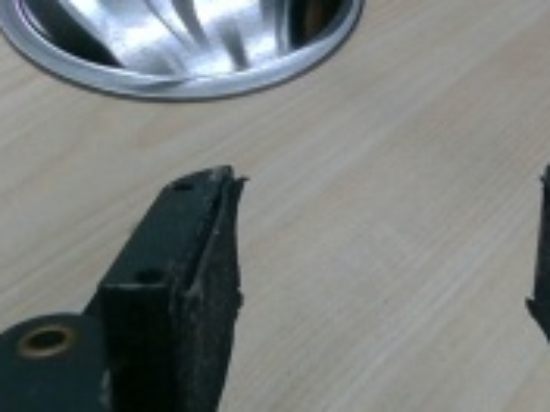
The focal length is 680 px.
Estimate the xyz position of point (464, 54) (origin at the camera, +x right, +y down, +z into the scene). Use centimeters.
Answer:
(7.6, -6.0, 26.2)

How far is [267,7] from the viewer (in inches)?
10.34

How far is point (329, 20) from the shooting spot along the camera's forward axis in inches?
10.39

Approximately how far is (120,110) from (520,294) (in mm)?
140

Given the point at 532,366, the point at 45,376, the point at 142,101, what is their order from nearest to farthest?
the point at 45,376 < the point at 532,366 < the point at 142,101

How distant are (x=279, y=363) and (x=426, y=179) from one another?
8.1cm

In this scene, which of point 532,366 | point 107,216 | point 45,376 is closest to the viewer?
point 45,376

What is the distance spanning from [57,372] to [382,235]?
0.14m

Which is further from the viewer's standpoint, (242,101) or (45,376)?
(242,101)

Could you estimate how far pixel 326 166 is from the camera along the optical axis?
0.716ft

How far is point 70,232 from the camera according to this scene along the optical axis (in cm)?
19.6

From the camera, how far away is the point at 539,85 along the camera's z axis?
0.25 m

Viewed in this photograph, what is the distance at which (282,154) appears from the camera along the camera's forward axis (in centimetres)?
22.1

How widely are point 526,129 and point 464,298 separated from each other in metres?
0.08

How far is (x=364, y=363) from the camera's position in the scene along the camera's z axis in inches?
6.88

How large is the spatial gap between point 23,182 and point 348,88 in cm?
11.3

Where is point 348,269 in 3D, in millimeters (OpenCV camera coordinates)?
(21, 18, 193)

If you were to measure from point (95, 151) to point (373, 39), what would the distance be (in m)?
0.12

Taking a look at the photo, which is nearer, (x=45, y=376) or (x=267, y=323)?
(x=45, y=376)

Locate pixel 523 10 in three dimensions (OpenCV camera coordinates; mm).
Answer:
(109, -86, 284)

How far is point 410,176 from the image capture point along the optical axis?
218mm

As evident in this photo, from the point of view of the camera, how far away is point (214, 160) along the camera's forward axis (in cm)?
21.7
